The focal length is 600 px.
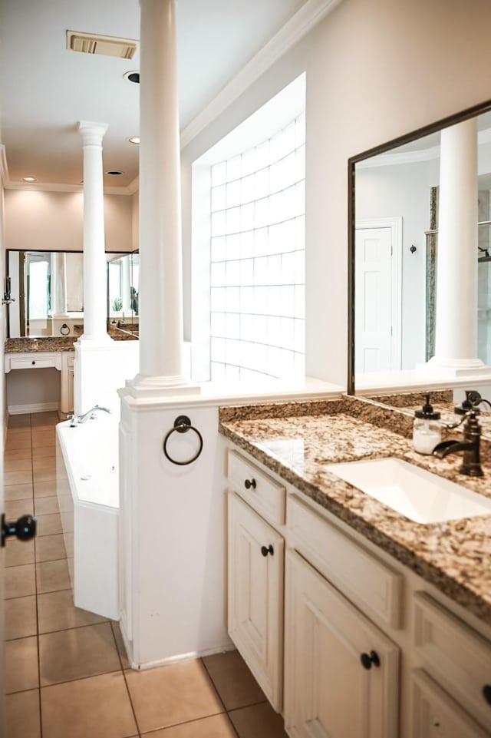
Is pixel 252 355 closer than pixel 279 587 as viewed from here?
No

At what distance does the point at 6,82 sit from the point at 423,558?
3880 mm

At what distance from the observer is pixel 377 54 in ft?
7.30

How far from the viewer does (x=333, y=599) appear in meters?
1.42

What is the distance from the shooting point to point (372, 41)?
225cm

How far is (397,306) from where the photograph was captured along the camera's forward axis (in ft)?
7.01

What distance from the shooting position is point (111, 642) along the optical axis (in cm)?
238

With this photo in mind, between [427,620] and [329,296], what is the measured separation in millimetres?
1718

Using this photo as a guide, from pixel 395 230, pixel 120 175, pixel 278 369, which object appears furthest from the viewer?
pixel 120 175

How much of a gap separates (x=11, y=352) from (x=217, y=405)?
4.69 m

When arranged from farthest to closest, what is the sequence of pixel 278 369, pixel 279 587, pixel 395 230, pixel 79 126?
pixel 79 126 → pixel 278 369 → pixel 395 230 → pixel 279 587

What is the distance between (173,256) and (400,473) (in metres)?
1.17

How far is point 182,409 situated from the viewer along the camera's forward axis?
218cm

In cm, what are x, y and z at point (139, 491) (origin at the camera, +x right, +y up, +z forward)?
(-39, -44, 217)

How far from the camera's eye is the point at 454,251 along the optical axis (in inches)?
71.2

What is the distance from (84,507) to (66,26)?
236 centimetres

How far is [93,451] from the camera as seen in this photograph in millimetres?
3645

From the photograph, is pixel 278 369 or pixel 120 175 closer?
pixel 278 369

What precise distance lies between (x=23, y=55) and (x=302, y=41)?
162cm

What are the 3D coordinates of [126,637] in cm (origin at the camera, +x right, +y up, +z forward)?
(-47, -106, 235)

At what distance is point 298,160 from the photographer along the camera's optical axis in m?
3.56

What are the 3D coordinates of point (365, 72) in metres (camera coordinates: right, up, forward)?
(0.46, 1.14, 2.30)
